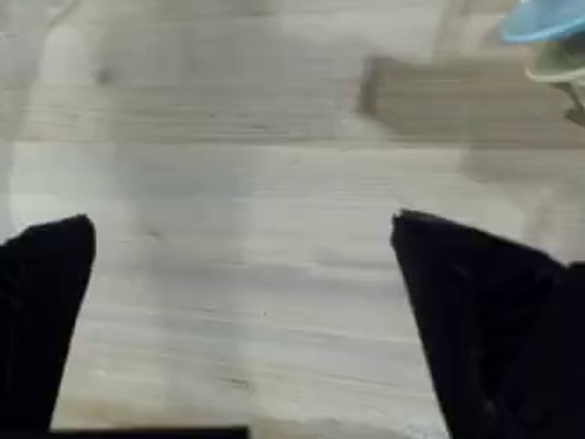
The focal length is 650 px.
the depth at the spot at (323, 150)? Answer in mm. approx. 460mm
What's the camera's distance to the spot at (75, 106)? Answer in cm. approx. 50.5cm
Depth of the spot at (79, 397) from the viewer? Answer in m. approx. 0.598m
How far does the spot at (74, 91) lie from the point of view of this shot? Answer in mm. approx. 502mm
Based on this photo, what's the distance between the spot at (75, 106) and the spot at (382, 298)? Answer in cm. approx. 28.0cm
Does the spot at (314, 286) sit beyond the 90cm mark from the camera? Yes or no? no
